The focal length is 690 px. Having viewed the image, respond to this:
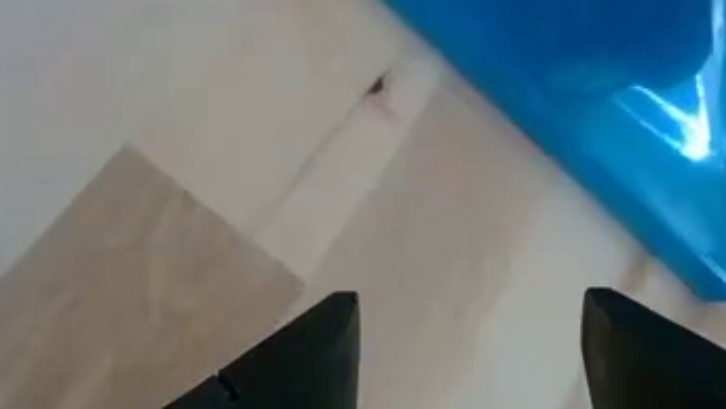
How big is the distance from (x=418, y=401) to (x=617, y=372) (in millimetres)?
74

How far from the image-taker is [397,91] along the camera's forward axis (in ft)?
0.551

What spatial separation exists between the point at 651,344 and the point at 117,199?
9.9 centimetres

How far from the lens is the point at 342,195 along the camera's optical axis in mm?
156

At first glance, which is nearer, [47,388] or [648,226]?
[47,388]

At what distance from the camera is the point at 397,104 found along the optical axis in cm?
16.7

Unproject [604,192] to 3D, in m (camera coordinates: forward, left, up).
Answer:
(0.193, -0.070, 0.003)

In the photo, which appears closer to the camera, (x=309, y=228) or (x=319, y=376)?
(x=319, y=376)

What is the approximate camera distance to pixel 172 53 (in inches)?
5.64

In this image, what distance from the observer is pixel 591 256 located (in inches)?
7.46

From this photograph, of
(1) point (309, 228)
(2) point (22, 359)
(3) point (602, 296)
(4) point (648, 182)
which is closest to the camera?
(3) point (602, 296)

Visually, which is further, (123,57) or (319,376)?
(123,57)

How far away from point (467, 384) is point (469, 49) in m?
0.084

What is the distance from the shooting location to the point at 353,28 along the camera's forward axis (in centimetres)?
16.5

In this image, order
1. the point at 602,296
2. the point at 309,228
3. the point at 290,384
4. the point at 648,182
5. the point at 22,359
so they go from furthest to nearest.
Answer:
the point at 648,182 → the point at 309,228 → the point at 22,359 → the point at 602,296 → the point at 290,384

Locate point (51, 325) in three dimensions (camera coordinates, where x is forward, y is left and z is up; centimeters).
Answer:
(12.4, 5.5, -2.1)

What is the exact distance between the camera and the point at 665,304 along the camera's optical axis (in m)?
0.201

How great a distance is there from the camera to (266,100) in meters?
0.151

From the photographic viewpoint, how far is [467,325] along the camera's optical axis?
165mm

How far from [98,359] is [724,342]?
0.185m

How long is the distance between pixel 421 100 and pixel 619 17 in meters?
0.077

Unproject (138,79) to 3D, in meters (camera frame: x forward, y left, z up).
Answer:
(0.139, 0.044, 0.025)
